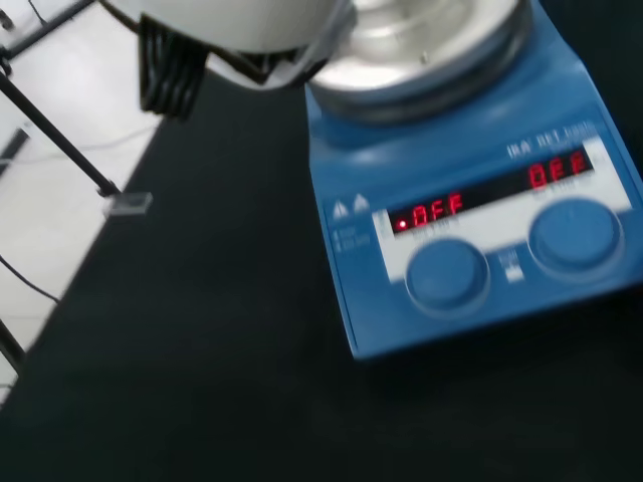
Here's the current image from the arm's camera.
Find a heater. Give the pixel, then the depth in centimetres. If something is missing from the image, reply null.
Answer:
(471,130), 33.5 cm
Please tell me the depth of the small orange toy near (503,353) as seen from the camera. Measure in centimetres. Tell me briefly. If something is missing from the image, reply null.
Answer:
null
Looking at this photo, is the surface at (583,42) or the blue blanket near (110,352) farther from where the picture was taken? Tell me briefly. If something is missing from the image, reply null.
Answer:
null
